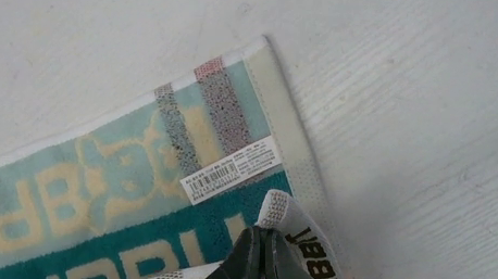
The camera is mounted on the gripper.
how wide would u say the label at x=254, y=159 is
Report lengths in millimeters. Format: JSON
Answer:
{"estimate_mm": 15}
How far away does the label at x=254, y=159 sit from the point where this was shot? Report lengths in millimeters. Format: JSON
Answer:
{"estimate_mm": 221}
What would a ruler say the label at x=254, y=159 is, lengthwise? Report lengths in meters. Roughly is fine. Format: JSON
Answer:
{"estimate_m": 0.05}
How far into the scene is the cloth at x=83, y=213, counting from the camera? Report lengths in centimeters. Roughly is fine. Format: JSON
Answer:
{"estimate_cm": 25}
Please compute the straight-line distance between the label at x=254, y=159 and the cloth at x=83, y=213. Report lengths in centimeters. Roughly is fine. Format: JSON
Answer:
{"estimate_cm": 11}
